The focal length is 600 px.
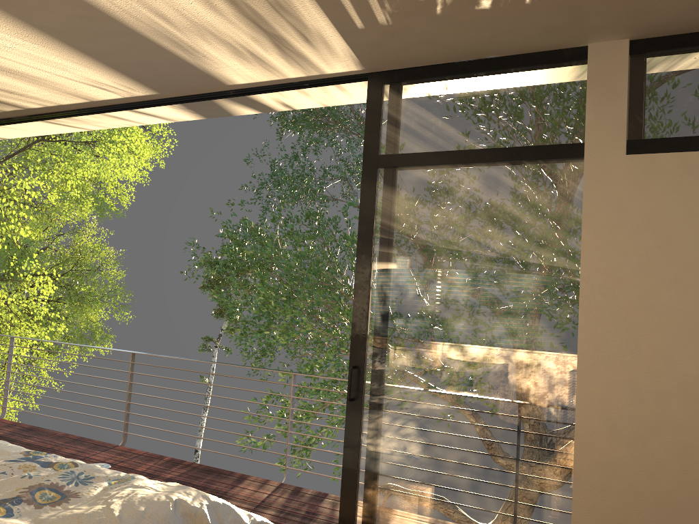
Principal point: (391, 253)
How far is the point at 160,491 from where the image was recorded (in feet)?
6.93

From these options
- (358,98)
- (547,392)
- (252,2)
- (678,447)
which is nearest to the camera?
(252,2)

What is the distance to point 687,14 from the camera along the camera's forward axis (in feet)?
7.27

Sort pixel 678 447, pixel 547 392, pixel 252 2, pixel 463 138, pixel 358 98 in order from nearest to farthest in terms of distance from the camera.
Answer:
pixel 252 2
pixel 678 447
pixel 547 392
pixel 463 138
pixel 358 98

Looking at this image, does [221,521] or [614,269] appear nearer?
[221,521]

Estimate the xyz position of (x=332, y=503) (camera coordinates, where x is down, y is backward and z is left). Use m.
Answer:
(1.61, -3.88, 0.38)

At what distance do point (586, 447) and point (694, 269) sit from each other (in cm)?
82

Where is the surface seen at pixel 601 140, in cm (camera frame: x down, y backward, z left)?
(-47, -252, -88)

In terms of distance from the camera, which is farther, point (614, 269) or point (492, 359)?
point (492, 359)

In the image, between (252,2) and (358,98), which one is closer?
(252,2)

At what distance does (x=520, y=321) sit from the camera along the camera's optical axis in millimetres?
2623

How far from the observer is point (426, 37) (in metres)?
2.49

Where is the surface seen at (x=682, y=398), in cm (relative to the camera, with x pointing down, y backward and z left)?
(55, -229, -110)

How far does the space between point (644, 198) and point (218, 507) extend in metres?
1.99

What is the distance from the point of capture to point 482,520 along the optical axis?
2.61 meters

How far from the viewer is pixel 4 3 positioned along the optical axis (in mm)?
2077

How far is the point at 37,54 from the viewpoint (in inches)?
107

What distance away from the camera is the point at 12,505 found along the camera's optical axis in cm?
196

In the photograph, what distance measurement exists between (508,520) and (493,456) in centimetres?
27

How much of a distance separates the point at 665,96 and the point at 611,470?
1.52 m

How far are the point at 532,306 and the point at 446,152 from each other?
2.71 ft

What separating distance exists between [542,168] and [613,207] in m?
0.35

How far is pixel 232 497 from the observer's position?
387 cm
